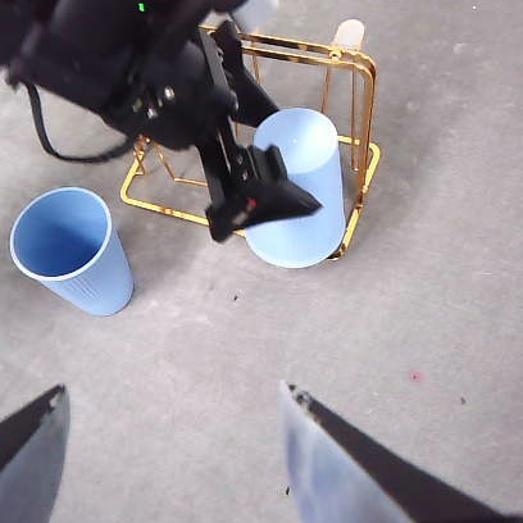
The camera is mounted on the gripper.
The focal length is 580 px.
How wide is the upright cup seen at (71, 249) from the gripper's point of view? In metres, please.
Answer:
I'd say 0.109 metres.
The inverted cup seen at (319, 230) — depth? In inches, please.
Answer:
16.9 inches, roughly.
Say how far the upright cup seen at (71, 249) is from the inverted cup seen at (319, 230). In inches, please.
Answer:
Roughly 8.7 inches.
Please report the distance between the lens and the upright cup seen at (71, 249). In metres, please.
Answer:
Roughly 0.519 metres.
